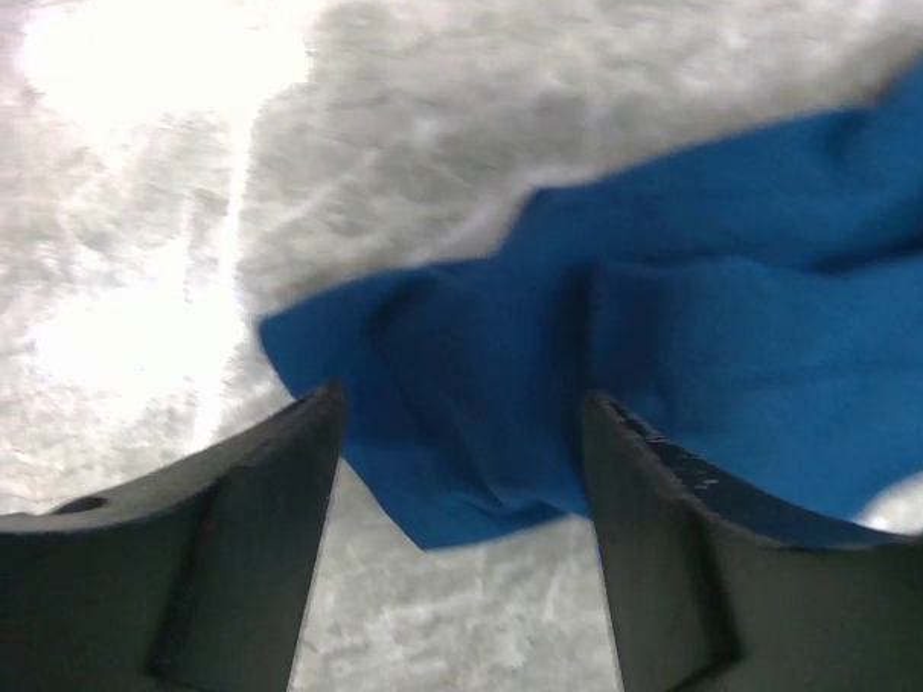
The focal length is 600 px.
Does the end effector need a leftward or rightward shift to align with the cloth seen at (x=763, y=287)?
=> Right.
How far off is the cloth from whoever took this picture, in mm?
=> 140 mm.
